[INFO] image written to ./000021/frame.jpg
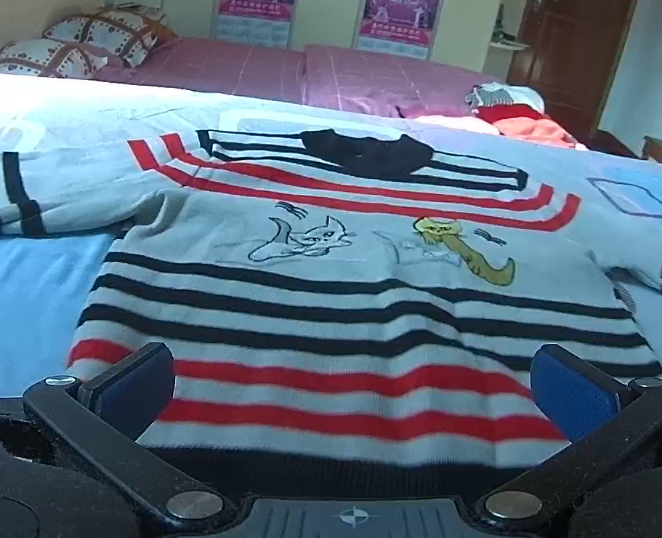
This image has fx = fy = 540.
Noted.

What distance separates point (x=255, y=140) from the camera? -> 63.1 cm from the camera.
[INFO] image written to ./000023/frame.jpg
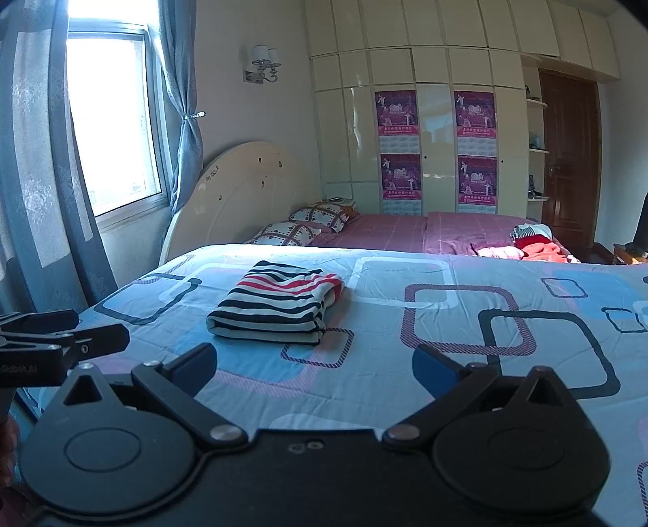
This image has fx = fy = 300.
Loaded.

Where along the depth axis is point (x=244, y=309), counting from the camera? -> I'd estimate 57.1 cm.
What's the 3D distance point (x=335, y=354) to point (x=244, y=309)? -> Close to 19.8 cm.
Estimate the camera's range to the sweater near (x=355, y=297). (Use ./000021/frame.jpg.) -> 41.7 cm, roughly.
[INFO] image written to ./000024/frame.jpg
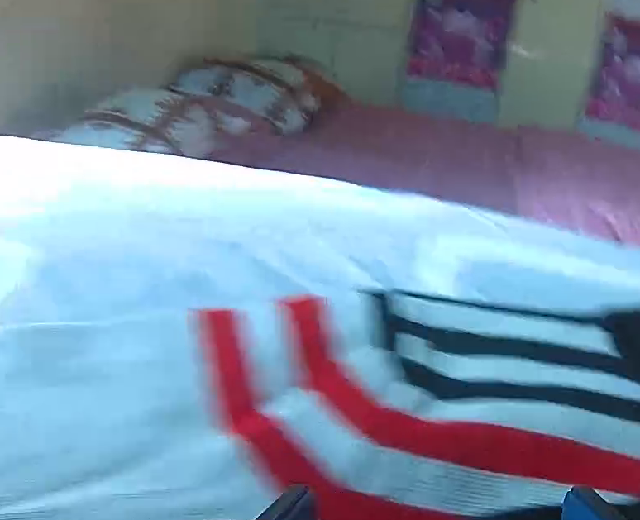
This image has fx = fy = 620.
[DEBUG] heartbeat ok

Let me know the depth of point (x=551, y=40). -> About 230.5 cm.
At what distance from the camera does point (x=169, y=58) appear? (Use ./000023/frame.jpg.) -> Estimated at 103.8 cm.
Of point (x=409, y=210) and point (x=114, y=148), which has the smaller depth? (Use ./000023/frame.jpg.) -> The nearer one is point (x=114, y=148).
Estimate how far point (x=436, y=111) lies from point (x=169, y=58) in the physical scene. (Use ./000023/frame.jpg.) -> About 232.4 cm, straight-line.
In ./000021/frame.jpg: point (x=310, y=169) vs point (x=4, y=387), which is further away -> It's point (x=310, y=169).
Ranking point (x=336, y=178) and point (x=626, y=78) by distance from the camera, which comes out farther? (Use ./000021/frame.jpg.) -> Point (x=626, y=78) is farther.
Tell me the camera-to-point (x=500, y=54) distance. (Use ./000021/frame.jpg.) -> The depth is 320.1 cm.
